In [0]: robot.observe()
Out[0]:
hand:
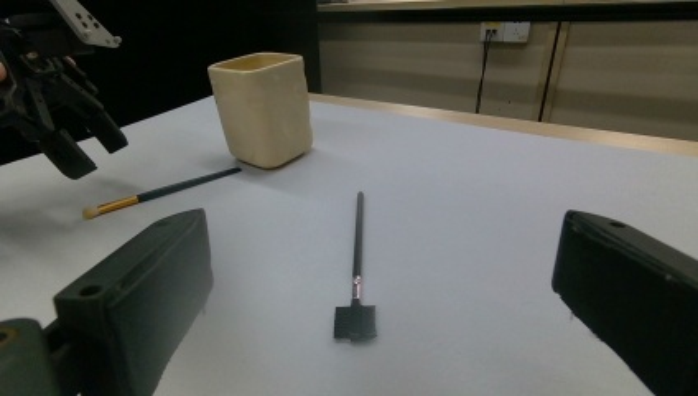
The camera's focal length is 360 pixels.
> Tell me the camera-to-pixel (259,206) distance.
13.3 inches
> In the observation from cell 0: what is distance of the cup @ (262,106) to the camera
14.2 inches
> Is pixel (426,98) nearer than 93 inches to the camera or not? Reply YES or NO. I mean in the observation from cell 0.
YES
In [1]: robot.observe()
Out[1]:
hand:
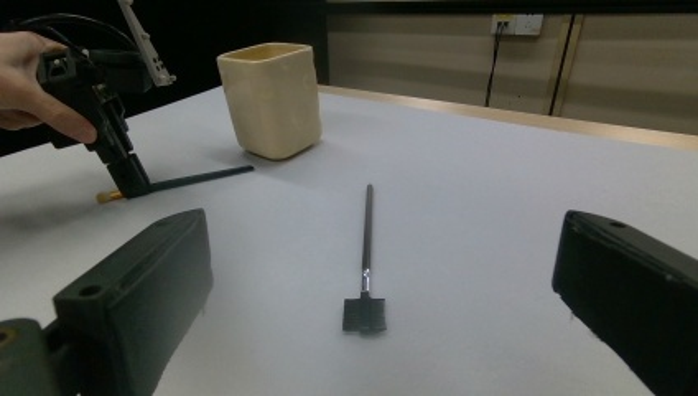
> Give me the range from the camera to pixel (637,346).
2.6 inches
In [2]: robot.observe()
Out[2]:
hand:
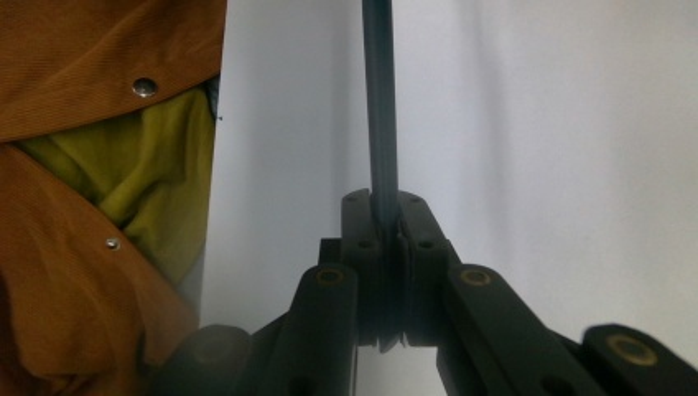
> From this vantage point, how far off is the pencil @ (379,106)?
3.4 inches
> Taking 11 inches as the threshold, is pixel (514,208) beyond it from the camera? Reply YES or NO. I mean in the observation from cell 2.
NO
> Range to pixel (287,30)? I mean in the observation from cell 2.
7.1 inches
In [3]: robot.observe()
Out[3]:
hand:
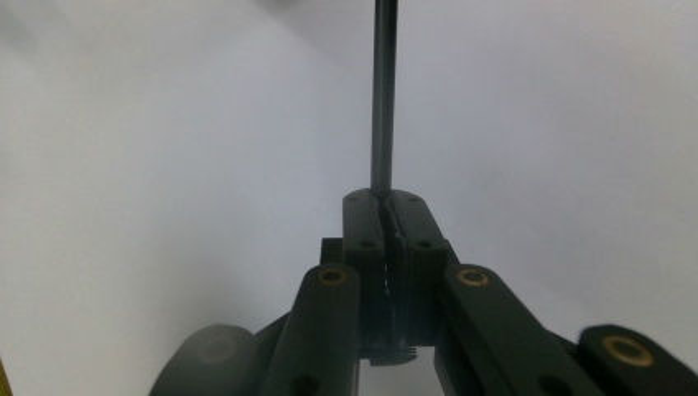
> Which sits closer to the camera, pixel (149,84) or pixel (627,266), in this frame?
pixel (627,266)
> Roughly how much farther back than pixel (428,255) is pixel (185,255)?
4.7 inches
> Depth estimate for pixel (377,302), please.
3.2 inches
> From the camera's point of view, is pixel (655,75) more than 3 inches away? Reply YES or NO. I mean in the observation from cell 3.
YES
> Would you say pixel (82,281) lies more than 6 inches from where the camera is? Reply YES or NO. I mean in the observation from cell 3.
YES
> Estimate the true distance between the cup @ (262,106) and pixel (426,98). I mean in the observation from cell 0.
51.9 inches
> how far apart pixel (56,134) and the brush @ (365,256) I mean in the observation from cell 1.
11.2 inches
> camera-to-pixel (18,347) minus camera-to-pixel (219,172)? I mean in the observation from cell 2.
1.8 inches
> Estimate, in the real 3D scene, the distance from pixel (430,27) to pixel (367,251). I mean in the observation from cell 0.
54.3 inches
